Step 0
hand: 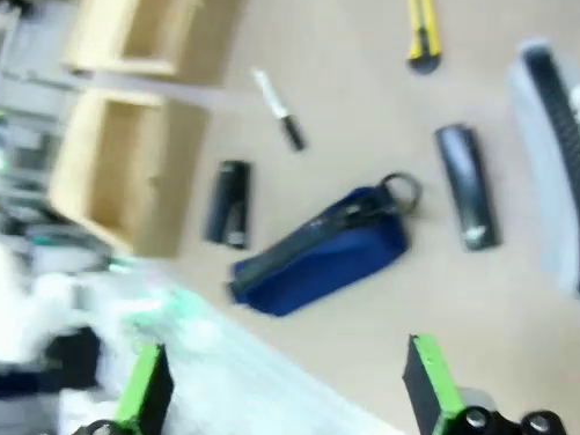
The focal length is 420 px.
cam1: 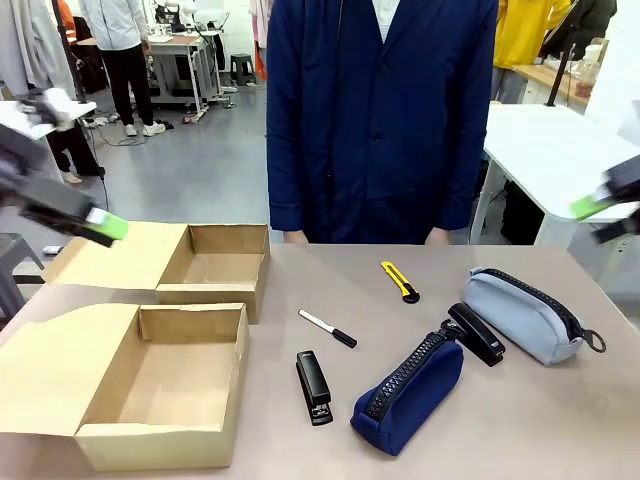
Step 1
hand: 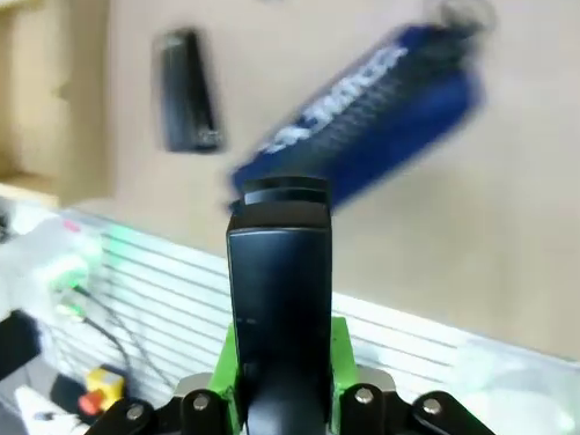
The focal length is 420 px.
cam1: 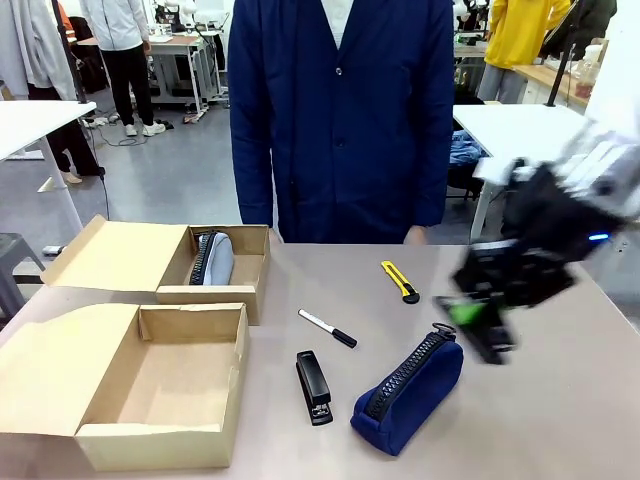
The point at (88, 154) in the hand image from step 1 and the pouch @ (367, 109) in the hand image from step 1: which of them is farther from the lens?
point at (88, 154) in the hand image from step 1
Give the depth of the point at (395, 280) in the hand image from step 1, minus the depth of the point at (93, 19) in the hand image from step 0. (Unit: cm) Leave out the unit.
-37.4
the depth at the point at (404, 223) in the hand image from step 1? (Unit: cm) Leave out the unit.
35.0
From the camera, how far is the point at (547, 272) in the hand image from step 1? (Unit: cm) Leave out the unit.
31.4
